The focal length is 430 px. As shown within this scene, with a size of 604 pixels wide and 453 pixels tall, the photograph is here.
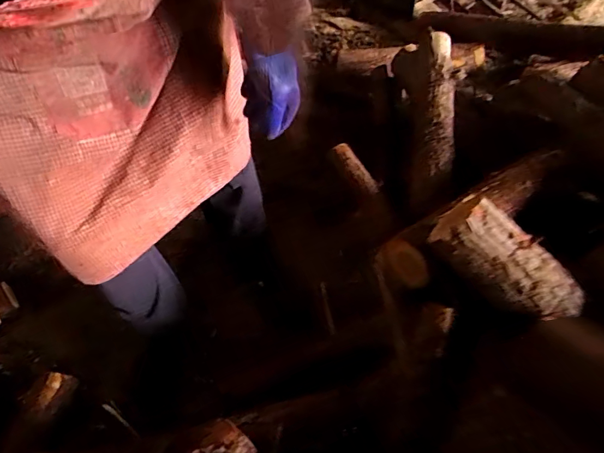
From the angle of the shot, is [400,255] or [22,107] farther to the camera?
[400,255]

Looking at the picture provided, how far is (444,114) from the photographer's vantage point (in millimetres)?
1117

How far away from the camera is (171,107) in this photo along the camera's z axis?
58.3cm

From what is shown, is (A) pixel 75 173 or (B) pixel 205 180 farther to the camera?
(B) pixel 205 180

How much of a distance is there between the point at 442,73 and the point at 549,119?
33.4 cm

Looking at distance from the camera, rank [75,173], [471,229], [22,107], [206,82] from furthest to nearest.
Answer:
[471,229]
[206,82]
[75,173]
[22,107]

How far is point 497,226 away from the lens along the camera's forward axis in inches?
26.52

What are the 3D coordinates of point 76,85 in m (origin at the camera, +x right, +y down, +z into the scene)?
(-0.274, -0.171, 0.511)

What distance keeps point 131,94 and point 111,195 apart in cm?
13.6

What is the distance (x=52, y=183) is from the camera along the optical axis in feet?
1.676

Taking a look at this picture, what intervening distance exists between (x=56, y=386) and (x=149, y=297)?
0.279 meters

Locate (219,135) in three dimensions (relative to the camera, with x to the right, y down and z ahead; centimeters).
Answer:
(-12.8, -14.1, 66.1)

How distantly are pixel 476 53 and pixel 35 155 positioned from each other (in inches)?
60.24

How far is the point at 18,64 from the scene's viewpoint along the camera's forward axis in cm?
44.9

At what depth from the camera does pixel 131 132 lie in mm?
568

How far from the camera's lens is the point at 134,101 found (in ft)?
1.818

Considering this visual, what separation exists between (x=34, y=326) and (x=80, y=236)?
1.988 ft

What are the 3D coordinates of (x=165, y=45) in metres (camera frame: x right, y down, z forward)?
(-0.175, -0.232, 0.543)

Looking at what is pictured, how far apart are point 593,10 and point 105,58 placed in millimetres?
2157

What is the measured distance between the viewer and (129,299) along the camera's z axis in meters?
0.755

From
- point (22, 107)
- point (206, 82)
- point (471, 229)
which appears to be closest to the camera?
point (22, 107)

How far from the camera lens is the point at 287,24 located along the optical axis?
0.484 metres

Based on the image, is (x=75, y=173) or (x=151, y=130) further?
(x=151, y=130)
